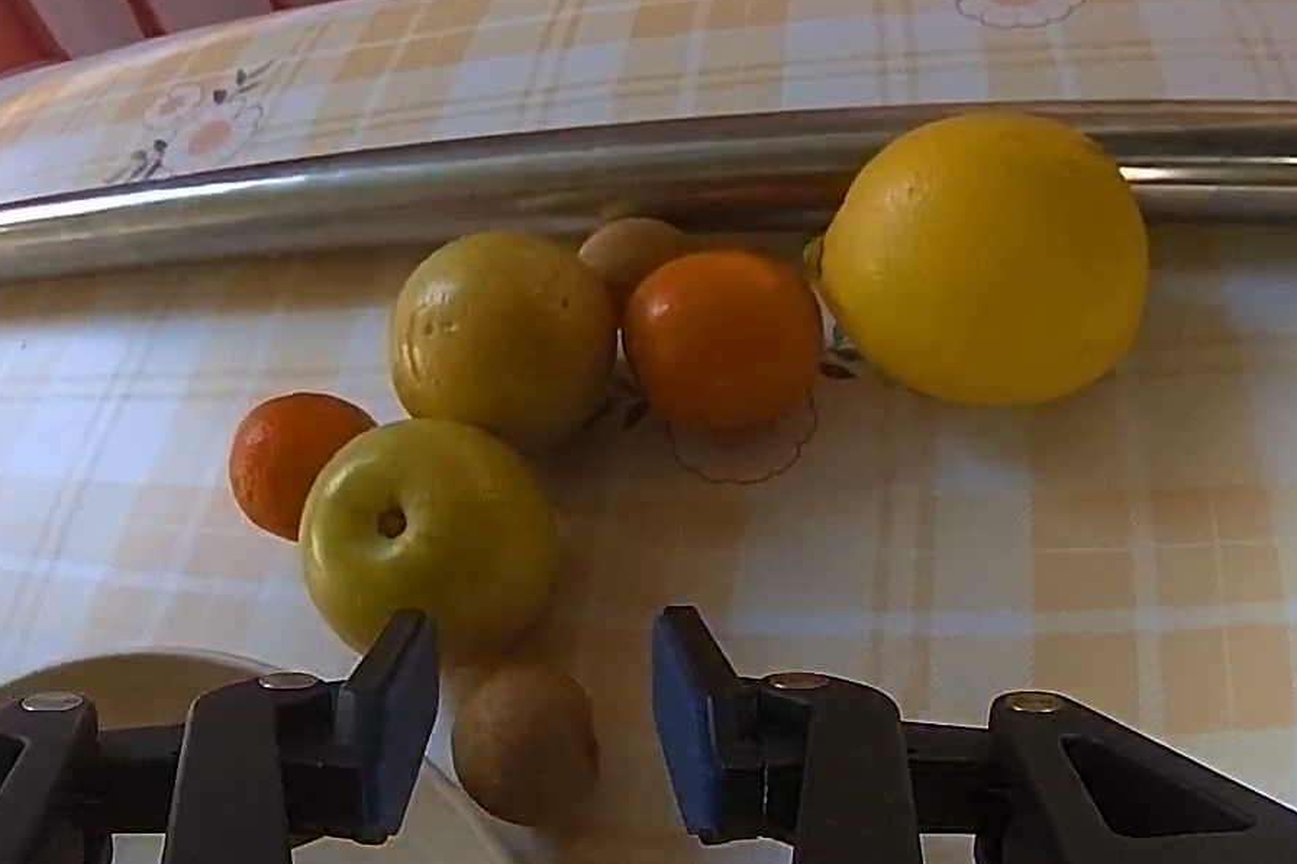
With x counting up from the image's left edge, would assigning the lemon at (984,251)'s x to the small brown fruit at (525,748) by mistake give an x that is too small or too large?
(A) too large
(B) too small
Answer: A
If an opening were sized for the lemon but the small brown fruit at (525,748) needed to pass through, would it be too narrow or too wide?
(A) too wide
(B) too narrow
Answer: A
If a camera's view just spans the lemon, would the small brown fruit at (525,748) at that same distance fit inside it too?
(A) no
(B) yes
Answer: B
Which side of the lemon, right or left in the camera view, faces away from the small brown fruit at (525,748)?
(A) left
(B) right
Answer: B
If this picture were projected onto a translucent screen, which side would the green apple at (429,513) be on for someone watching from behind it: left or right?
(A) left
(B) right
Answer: B
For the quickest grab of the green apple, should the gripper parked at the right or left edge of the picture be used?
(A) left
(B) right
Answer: A
